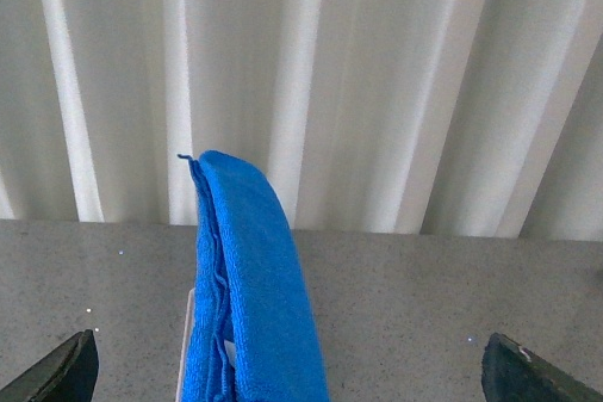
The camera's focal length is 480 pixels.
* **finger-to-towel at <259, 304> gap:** 23 centimeters
